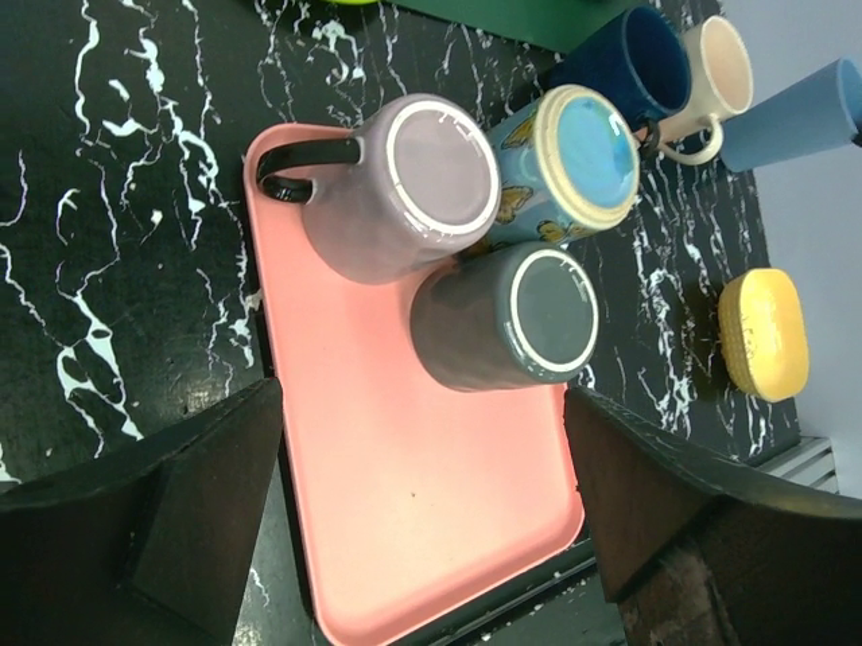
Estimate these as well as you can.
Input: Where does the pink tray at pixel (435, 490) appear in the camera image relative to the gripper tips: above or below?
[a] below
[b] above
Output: a
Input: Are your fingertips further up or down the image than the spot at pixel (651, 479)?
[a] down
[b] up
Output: b
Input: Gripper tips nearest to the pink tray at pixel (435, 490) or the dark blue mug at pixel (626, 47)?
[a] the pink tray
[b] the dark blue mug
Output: a
